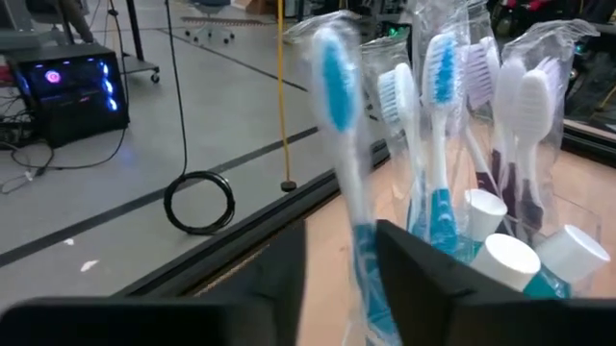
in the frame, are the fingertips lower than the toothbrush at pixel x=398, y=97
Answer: Yes.
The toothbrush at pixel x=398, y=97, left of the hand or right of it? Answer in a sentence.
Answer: Aligning the TCP with the toothbrush at pixel x=398, y=97 requires a shift to the right.
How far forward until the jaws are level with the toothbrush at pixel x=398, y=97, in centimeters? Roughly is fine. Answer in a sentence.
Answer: In the gripper's forward direction, the gap from the tips to the toothbrush at pixel x=398, y=97 measures 5 centimeters.
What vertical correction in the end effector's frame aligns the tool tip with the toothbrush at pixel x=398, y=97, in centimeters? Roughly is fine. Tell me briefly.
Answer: Go 4 centimeters up.
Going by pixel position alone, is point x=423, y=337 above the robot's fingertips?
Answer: No.
